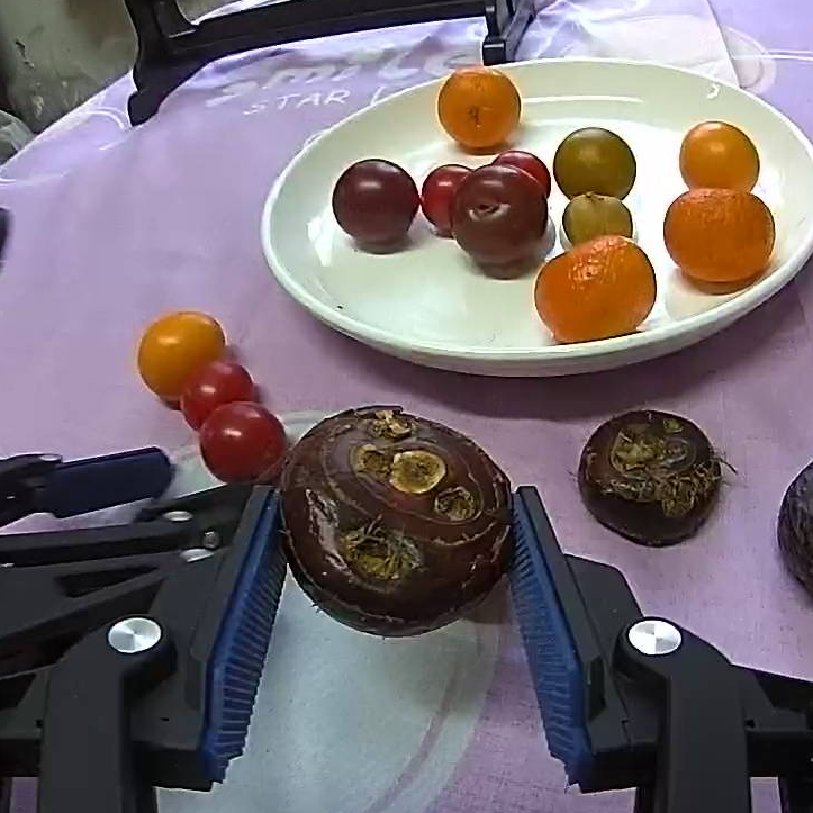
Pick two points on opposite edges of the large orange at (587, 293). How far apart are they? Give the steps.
Physical size: about 4.2 cm
Edge pixels: (538, 310), (653, 272)
Size in the image = sqrt((653 - 538)^2 + (310 - 272)^2) = 121 px
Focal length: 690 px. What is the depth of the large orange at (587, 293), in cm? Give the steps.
Depth = focal length * physical size / size in the image = 690 * 4.2 / 121 = 24.0 cm
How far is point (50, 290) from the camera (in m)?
0.382
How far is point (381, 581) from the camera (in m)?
0.101
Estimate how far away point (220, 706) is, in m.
0.071
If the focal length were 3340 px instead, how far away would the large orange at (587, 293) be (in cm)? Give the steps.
Depth = focal length * physical size / size in the image = 3340 * 4.2 / 121 = 115.9 cm
